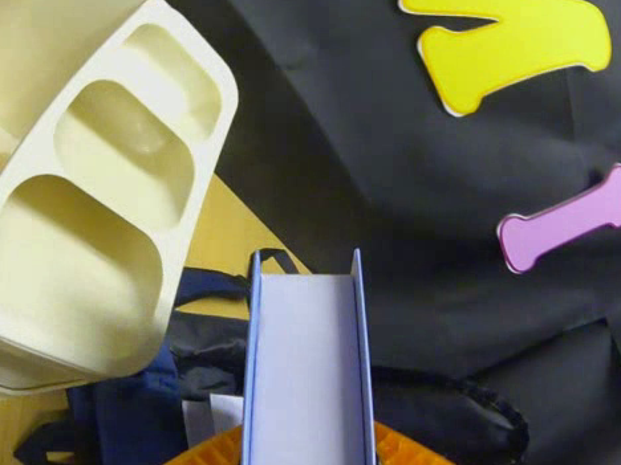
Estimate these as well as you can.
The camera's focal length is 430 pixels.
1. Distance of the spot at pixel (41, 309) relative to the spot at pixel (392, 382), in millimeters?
262 mm
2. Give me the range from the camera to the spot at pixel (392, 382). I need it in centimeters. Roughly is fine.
31 cm
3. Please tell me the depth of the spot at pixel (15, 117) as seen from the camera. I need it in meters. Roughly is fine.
0.25 m
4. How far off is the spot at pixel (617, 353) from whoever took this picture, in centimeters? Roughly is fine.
83 cm
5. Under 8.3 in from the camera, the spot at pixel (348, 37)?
No
